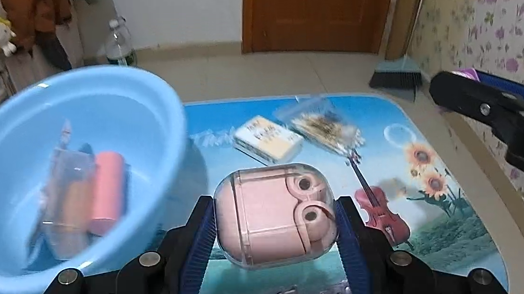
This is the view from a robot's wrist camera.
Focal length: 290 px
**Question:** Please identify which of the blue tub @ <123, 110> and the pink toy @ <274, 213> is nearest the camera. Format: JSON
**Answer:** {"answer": "pink toy"}

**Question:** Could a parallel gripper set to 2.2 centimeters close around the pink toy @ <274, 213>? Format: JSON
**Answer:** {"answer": false}

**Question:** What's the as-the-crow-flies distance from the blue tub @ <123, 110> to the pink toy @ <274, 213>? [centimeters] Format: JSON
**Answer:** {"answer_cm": 24.6}

